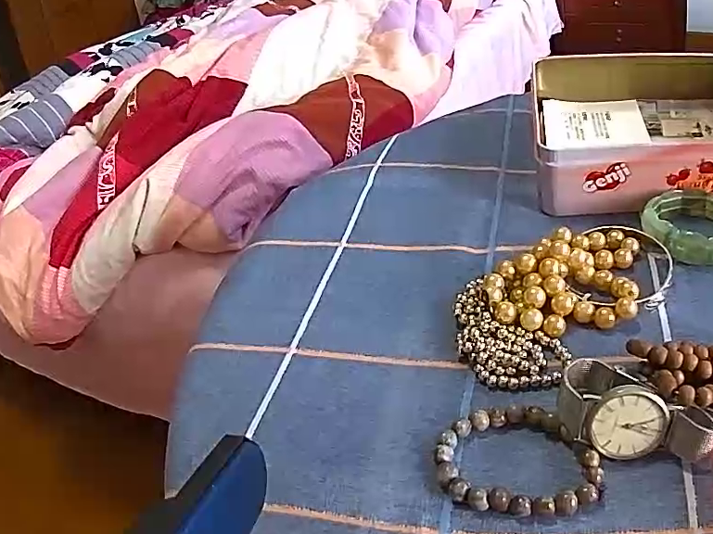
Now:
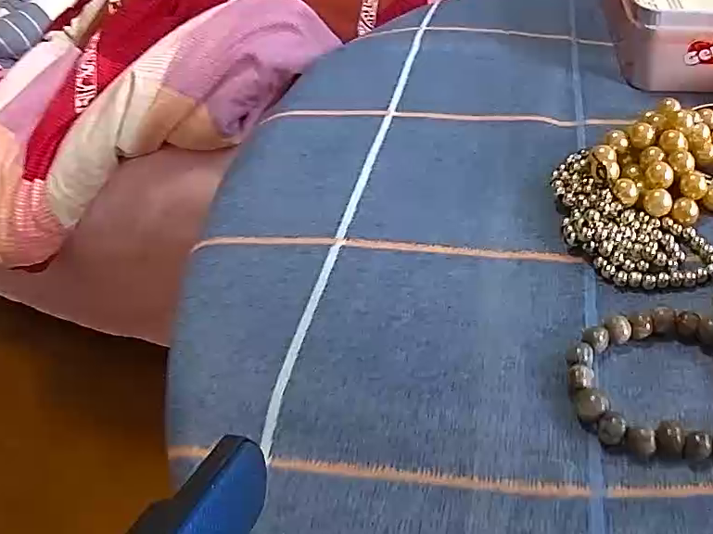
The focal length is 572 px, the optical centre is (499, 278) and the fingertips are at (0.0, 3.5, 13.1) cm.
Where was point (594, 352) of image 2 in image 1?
[458, 436]
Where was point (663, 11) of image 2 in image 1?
[563, 148]
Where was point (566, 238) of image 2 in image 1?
[457, 349]
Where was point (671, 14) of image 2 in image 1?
[570, 150]
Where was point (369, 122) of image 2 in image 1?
[325, 252]
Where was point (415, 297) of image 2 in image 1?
[339, 394]
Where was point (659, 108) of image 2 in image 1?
[553, 235]
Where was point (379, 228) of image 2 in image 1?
[322, 340]
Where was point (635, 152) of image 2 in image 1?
[521, 277]
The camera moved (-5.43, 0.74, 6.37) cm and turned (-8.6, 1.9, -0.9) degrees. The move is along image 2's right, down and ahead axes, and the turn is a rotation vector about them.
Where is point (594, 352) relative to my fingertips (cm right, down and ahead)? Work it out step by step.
Same point in image 1: (458, 436)
Lens distortion: small
With the camera's turn undone = (458, 436) rotated by (8.6, -1.9, 0.9) degrees = (439, 346)
Parallax in x = 439 - 594 = -155 px
Pixels from centre = 439 - 499 = -60 px
Depth = (focal length * move right - pixels from centre * move ahead) / parallax = (572 * (-5.43) - (-60) * 6.37) / (-155) = (-3105.96 - (-382.2)) / (-155) = -2723.76 / (-155) = 17.6 cm
Right of the camera = (x - centre x) * depth / focal length = (594 - 499) * 17.6 / 572 = 2.9 cm
Down from the camera = (y - centre y) * depth / focal length = (352 - 278) * 17.6 / 572 = 2.3 cm
Offset = (right, down, depth) - fingertips = (2.9, 2.3, 17.6) - (0.0, 3.5, 13.1) = (2.9, -1.2, 4.5) cm
Between the fingers? no
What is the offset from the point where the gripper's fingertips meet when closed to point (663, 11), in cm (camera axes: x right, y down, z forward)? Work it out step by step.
Same point in image 1: (563, 148)
Lens distortion: too large to triangulate
Depth: about 24.9 cm
Right of the camera: about 8.0 cm
Down from the camera: about -13.0 cm
Offset = (right, down, depth) - fingertips = (8.0, -13.0, 24.9) - (0.0, 3.5, 13.1) = (8.0, -16.5, 11.8) cm
Between the fingers? no
